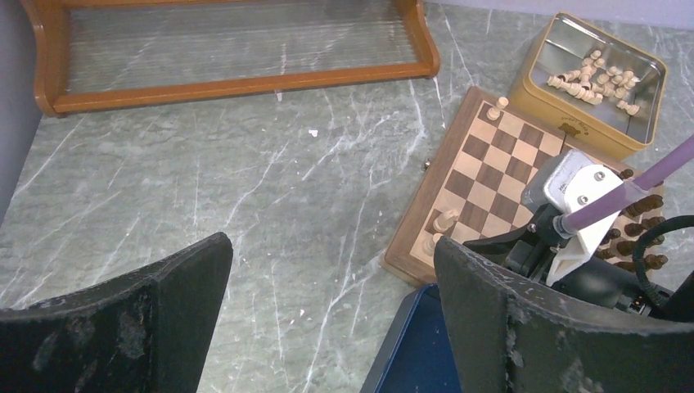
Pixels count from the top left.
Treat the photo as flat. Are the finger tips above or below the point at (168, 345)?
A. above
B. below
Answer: A
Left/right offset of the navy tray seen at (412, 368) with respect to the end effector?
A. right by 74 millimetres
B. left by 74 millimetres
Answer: A
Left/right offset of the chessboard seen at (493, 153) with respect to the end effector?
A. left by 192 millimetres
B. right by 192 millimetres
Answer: B
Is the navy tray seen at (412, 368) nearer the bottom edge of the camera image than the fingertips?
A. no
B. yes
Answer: B
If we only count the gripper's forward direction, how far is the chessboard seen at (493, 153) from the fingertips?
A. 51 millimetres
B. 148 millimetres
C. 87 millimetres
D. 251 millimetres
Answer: D
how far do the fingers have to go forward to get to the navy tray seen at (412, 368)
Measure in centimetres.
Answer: 1.2 centimetres.
